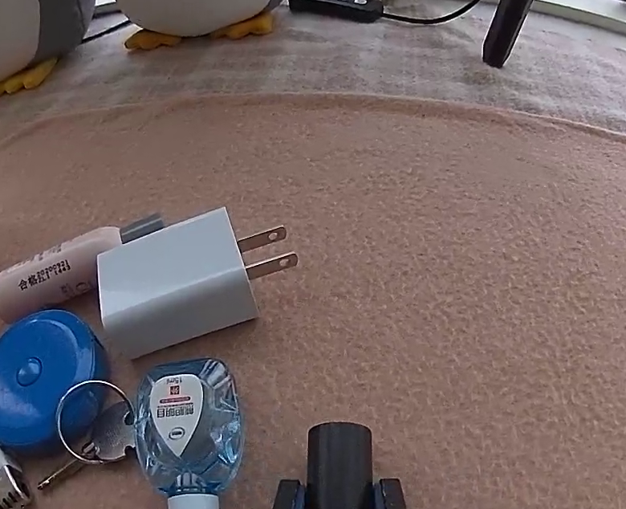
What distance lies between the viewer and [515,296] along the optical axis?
6.22 inches

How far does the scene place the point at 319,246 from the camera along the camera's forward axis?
178 millimetres

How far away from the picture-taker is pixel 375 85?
0.254 meters

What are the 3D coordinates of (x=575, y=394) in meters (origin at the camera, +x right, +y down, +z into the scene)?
(0.081, 0.040, 0.133)

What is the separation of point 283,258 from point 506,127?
13.6cm

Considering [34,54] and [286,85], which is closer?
[286,85]

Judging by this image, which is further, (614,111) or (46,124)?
(46,124)

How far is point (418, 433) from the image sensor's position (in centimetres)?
13.0

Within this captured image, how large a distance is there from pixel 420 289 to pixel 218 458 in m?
0.085

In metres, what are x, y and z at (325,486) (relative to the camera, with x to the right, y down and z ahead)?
(0.003, 0.054, 0.107)

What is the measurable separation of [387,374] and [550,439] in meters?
0.053

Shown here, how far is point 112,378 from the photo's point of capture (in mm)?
149

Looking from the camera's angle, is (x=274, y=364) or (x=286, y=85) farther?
(x=286, y=85)

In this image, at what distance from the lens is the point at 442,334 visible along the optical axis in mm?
150

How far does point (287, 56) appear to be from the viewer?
28.5 centimetres

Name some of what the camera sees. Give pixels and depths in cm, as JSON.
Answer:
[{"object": "pink felt-like mat", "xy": [577, 372], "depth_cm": 13.7}]

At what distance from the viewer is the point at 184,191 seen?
0.672ft

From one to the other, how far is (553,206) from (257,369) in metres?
0.133
